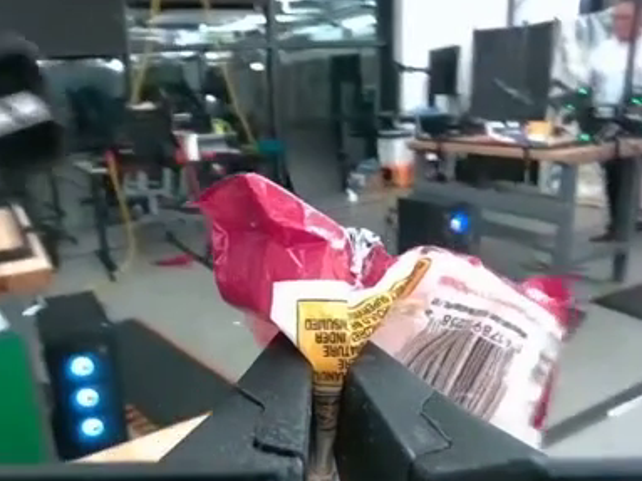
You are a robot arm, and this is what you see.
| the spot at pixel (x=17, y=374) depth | 120.8 centimetres |
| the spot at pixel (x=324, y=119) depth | 494.9 centimetres |
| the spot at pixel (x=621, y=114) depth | 336.0 centimetres |
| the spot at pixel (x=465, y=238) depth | 349.4 centimetres |
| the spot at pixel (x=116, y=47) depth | 415.1 centimetres |
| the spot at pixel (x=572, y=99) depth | 333.7 centimetres |
